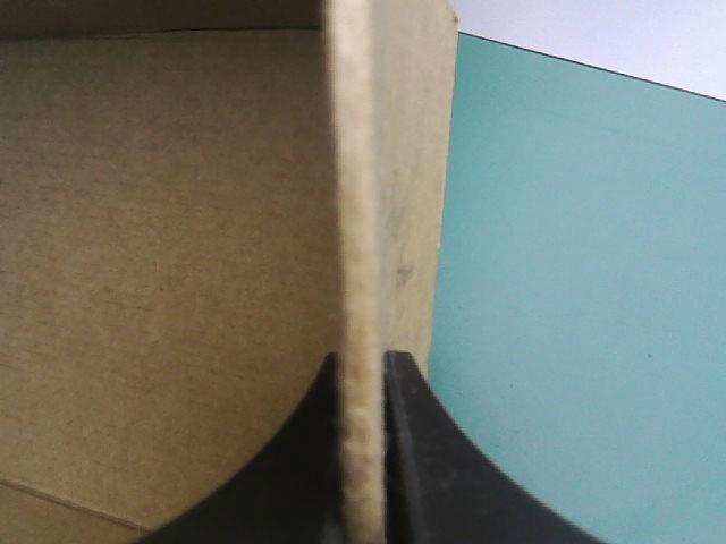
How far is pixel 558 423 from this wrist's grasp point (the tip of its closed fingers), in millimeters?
288

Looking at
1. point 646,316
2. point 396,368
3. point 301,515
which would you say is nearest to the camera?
point 301,515

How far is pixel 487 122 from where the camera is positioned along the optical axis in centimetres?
45.4

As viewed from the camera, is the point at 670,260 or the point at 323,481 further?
the point at 670,260

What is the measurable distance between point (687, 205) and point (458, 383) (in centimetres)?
21.1

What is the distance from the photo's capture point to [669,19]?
46.6cm

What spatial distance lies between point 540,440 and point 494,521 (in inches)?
13.05

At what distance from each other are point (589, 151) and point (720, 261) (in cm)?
11.9

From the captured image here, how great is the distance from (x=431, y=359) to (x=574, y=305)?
107 millimetres

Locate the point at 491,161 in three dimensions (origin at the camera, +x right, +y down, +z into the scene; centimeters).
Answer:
(10.2, -6.6, 44.1)

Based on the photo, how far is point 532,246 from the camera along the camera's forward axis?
1.351 feet

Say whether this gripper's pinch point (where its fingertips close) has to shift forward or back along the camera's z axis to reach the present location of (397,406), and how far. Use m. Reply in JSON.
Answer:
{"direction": "back", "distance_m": 0.028}

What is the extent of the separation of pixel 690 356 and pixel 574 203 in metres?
0.128

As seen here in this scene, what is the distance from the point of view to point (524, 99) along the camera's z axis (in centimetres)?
45.8

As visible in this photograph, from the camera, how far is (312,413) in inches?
3.60

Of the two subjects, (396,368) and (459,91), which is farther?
(459,91)

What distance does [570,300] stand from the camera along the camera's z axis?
394mm

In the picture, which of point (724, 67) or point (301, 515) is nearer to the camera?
point (301, 515)

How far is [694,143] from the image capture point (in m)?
0.425

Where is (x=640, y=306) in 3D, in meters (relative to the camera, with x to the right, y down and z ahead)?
(0.191, 0.042, 0.386)

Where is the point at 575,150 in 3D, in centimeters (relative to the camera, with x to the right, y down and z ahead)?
(16.5, -7.4, 43.6)

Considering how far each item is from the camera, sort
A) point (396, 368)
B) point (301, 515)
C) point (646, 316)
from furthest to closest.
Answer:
1. point (646, 316)
2. point (396, 368)
3. point (301, 515)

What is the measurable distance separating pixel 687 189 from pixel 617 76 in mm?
109

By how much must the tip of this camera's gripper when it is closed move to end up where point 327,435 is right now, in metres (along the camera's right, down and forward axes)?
(-0.007, -0.003, -0.038)

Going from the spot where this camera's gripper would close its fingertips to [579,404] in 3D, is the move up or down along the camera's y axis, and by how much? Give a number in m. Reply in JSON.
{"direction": "down", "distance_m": 0.072}

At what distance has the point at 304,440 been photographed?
0.083 m

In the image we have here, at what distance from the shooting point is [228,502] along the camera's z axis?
0.067 metres
